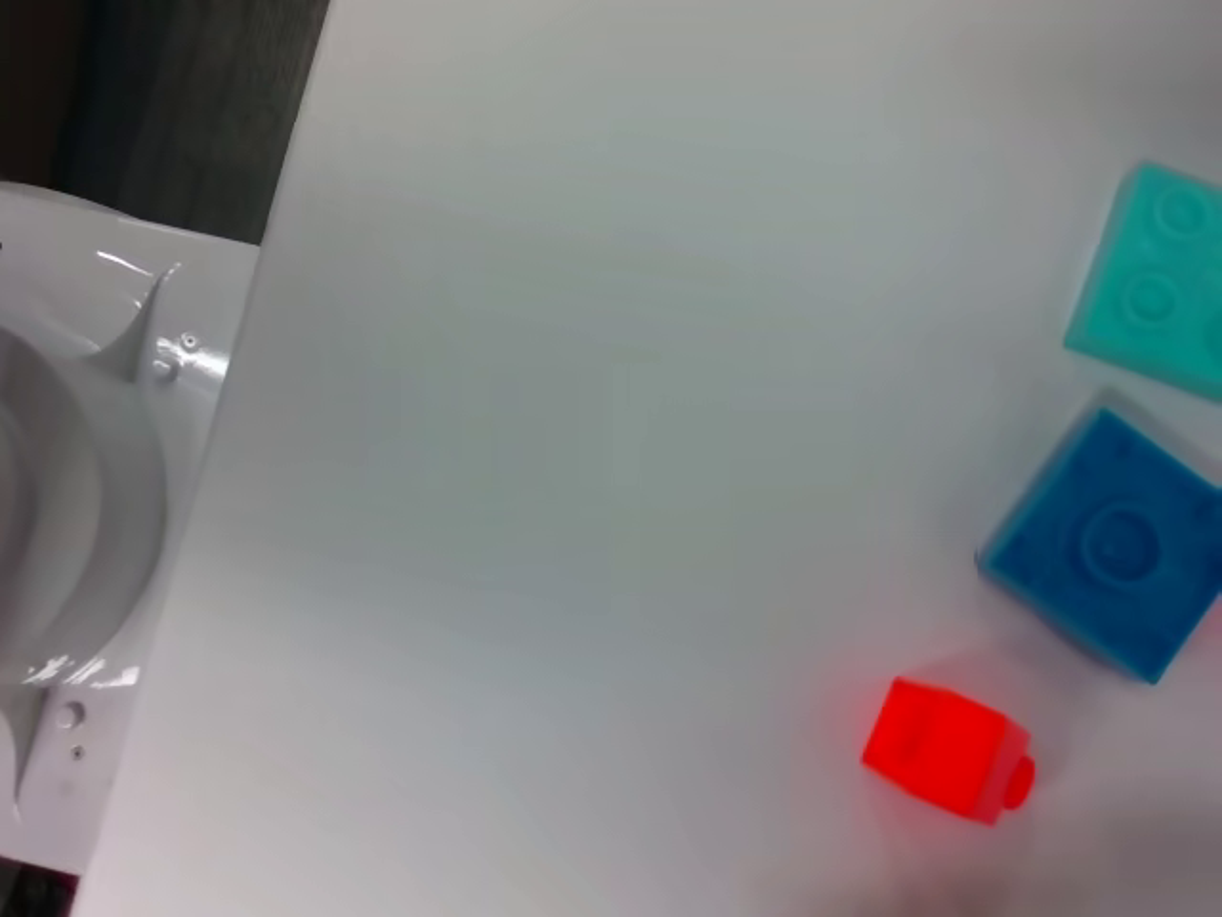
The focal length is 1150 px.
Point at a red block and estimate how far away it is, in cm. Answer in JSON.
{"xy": [946, 751], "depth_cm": 16.2}
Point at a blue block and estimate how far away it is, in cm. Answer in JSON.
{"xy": [1104, 564], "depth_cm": 18.5}
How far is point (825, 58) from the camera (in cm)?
20.6
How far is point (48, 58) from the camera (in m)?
1.00
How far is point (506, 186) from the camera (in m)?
0.20
